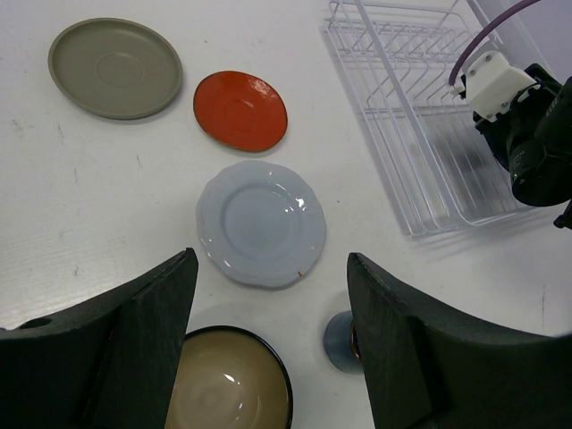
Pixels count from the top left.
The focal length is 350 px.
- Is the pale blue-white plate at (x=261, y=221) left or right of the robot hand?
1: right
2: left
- 2
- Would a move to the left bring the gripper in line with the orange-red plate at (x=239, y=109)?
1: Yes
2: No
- 1
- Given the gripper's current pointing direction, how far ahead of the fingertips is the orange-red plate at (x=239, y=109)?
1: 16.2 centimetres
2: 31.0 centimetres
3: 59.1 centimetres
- 2
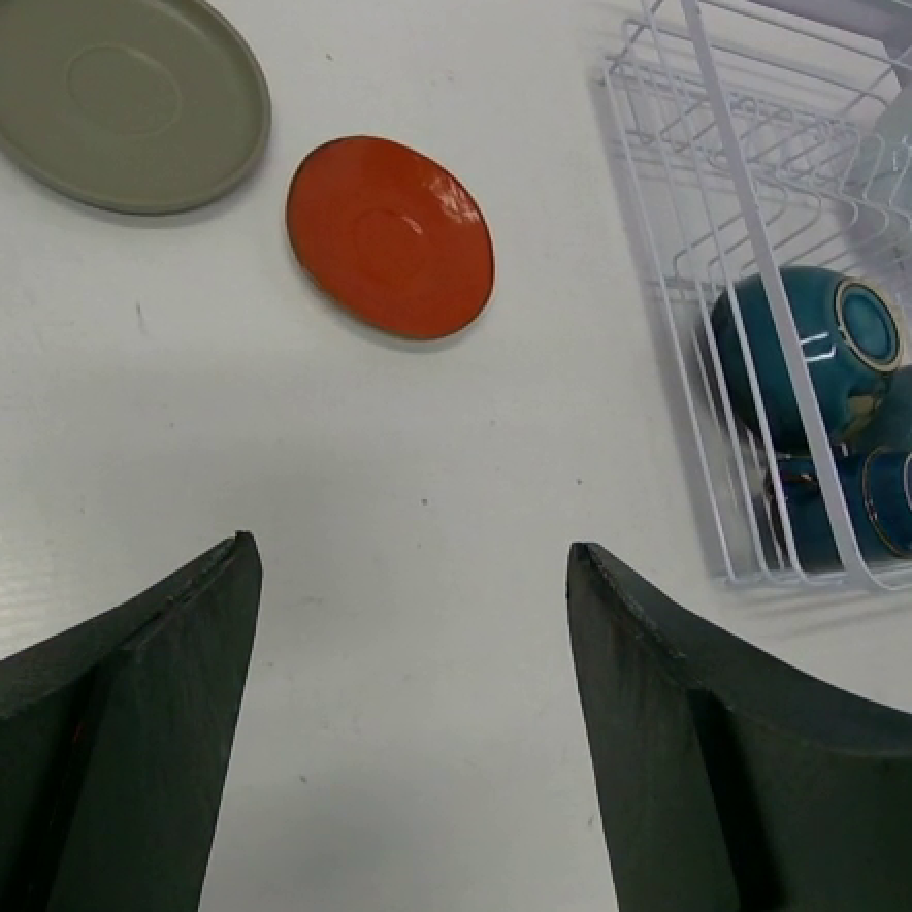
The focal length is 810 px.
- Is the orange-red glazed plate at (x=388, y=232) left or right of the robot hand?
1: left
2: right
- 1
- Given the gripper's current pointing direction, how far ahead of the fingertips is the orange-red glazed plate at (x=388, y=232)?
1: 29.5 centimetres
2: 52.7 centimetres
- 1
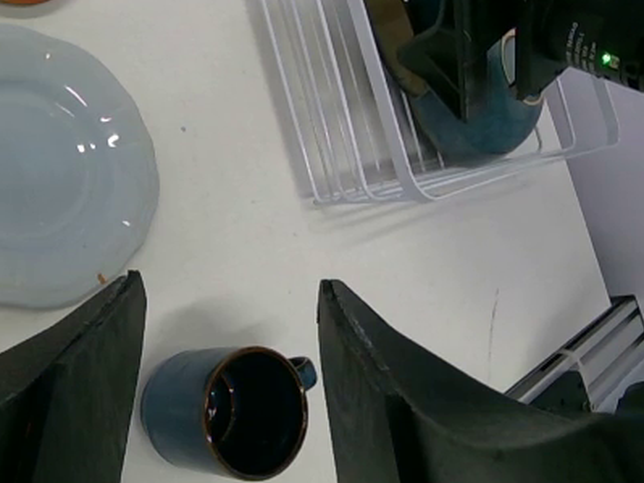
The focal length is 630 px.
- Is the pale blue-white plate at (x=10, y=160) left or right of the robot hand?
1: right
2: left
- 2
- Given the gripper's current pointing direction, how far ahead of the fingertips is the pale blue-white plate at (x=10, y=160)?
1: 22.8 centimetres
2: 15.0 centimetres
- 2
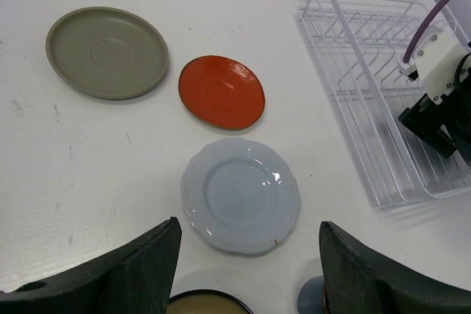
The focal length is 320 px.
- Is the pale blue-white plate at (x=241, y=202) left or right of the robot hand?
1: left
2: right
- 1
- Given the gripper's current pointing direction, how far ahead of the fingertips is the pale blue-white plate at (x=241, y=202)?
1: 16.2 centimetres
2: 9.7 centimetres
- 1
